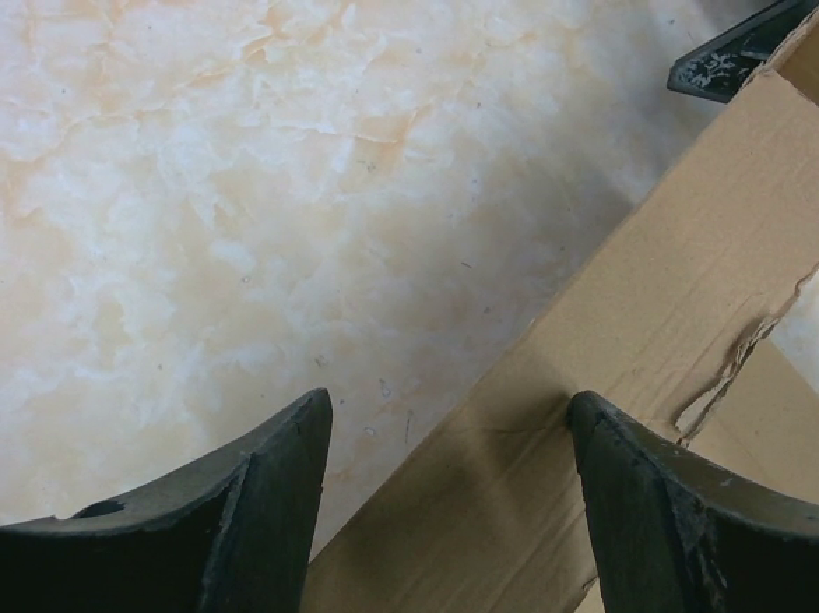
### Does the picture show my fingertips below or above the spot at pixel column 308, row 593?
Above

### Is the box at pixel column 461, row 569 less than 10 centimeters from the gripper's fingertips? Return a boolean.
True

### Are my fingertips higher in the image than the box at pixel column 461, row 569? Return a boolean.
True

